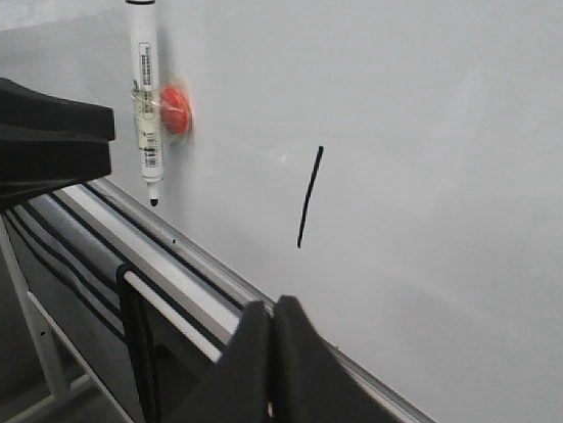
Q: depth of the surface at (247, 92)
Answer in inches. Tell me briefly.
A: I'd say 10.1 inches.
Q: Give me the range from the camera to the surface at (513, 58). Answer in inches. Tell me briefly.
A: Approximately 6.3 inches.
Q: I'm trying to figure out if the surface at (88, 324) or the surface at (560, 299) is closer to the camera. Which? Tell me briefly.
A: The surface at (560, 299), I think.
